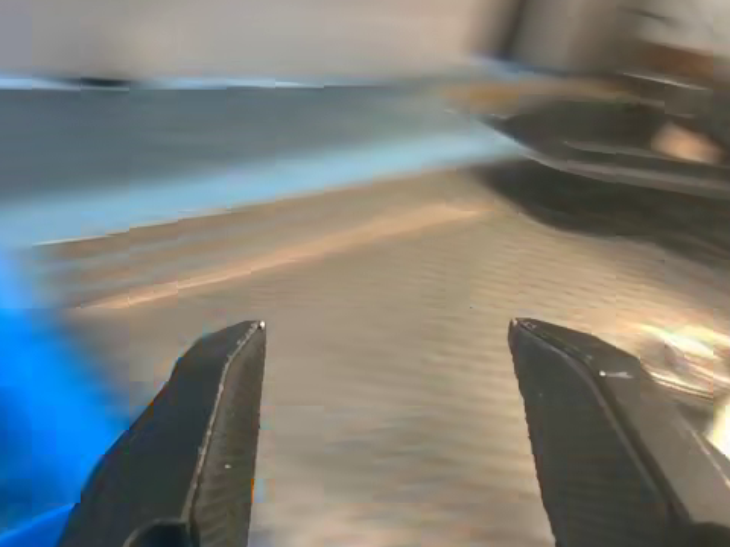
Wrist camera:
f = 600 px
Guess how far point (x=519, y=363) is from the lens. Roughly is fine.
about 101mm
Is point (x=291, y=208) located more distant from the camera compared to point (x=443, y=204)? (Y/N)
N
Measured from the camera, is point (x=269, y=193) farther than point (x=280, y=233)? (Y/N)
Y
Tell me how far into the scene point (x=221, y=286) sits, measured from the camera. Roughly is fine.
about 305mm
